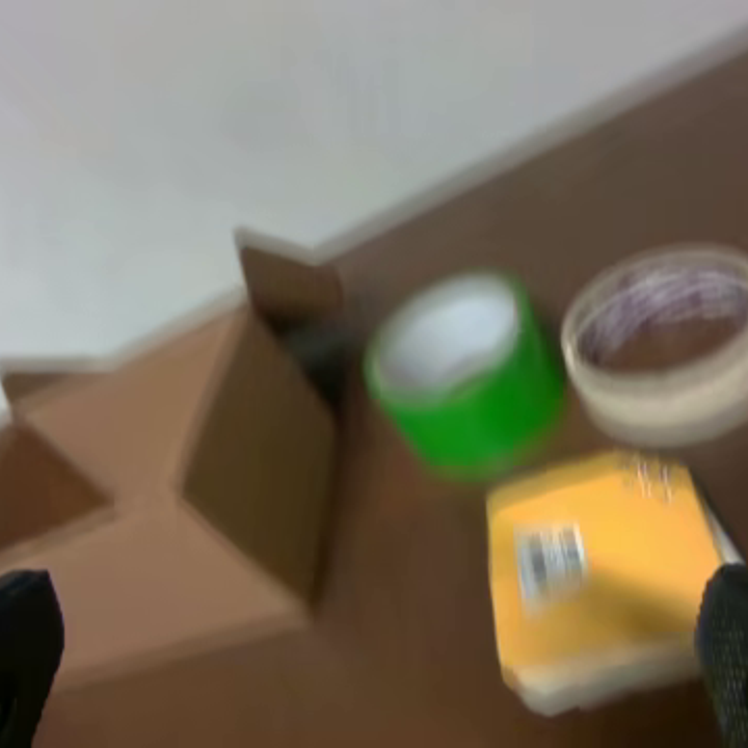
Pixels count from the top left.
How far is the green tape roll at column 466, row 383 from where the picture was taken (mm)? Tell me briefly.
Its depth is about 296 millimetres.

What's the green tape roll at column 466, row 383's width (mm)? Tell me briefly.
Around 78 millimetres across.

Give the depth of the white tape roll at column 692, row 283 relative to the camera. (Unit: mm) Tell me briefly.
The depth is 322 millimetres.

